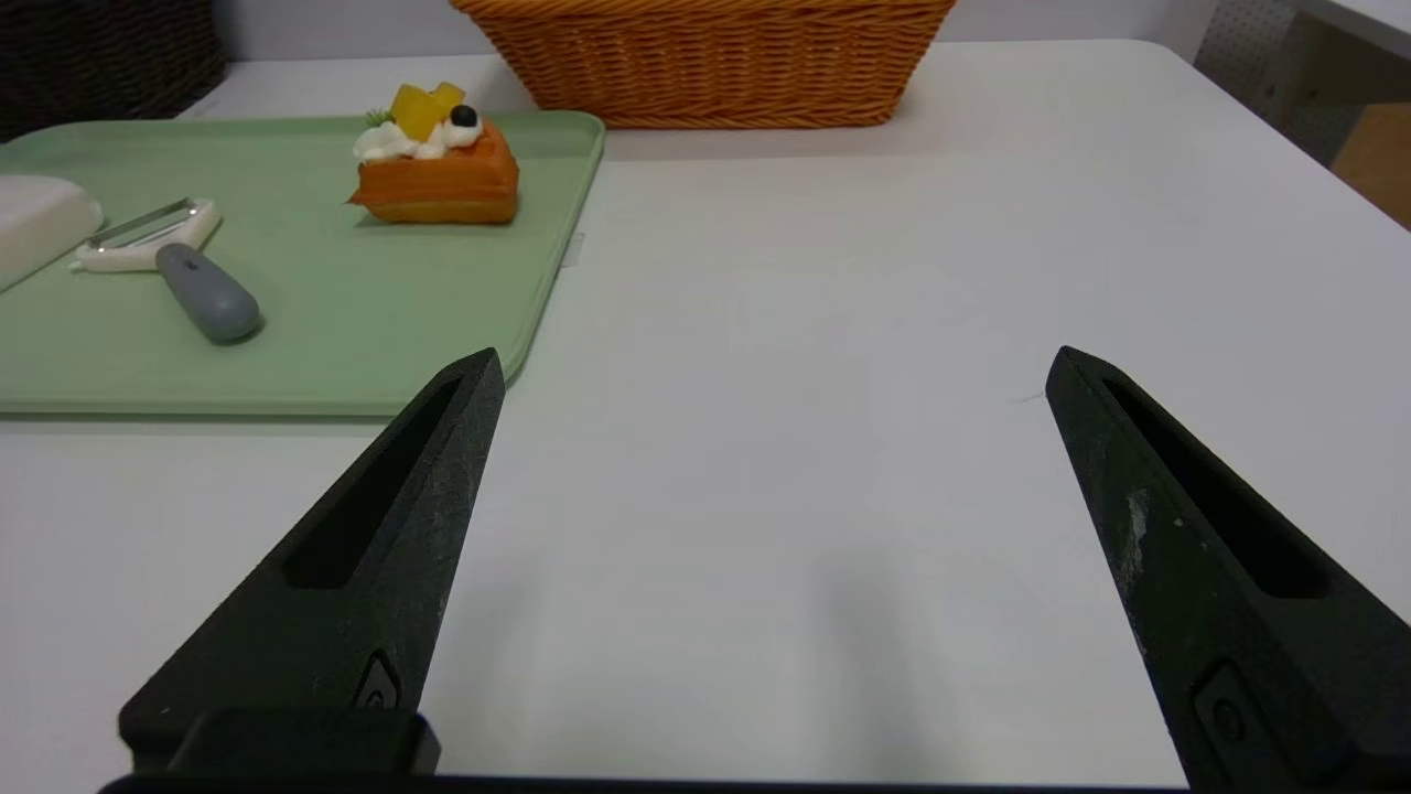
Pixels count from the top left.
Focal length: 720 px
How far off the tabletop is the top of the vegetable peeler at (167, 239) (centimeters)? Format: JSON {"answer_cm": 2.4}
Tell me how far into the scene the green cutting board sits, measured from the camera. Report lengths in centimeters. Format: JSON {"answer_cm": 31.5}
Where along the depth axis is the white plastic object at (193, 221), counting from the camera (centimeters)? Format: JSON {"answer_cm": 35.9}
